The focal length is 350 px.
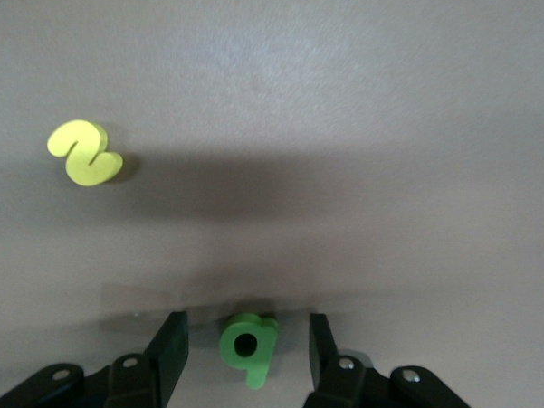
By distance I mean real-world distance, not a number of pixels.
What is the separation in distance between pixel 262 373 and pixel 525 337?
0.423 ft

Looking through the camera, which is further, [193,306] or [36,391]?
[193,306]

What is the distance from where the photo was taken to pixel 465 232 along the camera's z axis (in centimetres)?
15.7

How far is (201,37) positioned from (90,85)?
48 millimetres

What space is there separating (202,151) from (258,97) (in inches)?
1.25

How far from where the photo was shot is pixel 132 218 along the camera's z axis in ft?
0.484

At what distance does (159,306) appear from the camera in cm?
15.6

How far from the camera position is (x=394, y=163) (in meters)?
0.149

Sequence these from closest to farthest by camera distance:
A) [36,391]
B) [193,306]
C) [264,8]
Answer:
[36,391]
[264,8]
[193,306]

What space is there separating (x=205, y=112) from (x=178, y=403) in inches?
5.31

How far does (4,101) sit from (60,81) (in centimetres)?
2.3

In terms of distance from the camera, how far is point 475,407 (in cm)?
17.5

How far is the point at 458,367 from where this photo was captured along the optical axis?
0.170 m

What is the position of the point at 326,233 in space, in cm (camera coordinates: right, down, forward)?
(2.4, 1.3, 15.3)

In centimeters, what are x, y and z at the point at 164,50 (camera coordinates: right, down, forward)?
(-4.2, -6.0, 13.6)

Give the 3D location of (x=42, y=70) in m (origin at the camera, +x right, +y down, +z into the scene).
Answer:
(-0.089, -0.052, 0.135)

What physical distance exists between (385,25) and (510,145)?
0.247ft

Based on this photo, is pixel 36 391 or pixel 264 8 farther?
pixel 264 8

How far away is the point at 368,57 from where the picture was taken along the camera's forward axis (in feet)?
0.461

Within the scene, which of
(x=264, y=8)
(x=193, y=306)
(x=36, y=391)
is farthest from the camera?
(x=193, y=306)

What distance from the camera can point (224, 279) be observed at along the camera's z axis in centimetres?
15.5

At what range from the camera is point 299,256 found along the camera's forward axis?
0.155m

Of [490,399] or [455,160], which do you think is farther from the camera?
[490,399]
